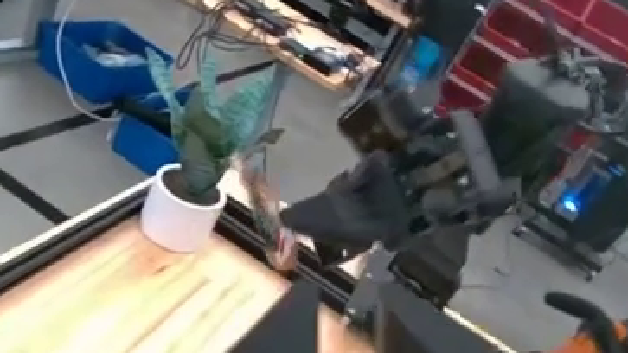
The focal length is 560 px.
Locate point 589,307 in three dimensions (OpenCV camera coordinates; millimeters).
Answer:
(1128, 538, 2287)

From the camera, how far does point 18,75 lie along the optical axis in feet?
8.589

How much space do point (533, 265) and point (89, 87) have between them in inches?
111.92

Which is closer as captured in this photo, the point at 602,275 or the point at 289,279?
the point at 289,279

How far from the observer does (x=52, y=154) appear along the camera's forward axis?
2.227 m

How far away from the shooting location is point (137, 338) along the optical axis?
0.568 metres

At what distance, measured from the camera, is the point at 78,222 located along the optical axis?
650 millimetres

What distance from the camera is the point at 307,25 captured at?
2497 mm

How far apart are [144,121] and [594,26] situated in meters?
3.360

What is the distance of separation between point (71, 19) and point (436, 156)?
320.8 centimetres

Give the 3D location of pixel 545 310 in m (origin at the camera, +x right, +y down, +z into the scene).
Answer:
(1.311, 0.762, 3.152)

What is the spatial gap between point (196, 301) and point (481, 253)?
2.980 metres

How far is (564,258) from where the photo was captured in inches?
157.04

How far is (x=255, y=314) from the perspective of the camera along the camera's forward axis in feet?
2.253

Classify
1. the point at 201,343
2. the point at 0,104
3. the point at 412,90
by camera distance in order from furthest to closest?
the point at 0,104 > the point at 201,343 > the point at 412,90

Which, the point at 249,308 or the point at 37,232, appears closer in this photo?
the point at 249,308

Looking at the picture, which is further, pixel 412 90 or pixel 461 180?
pixel 412 90

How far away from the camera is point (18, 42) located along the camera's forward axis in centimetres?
274.9

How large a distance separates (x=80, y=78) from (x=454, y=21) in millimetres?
2867

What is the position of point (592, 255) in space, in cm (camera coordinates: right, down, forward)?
(197.7, 56.4, 398.7)

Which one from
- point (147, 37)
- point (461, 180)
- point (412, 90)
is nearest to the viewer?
point (461, 180)

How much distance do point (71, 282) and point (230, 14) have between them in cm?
164.2

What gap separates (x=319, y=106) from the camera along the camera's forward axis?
4.342 meters
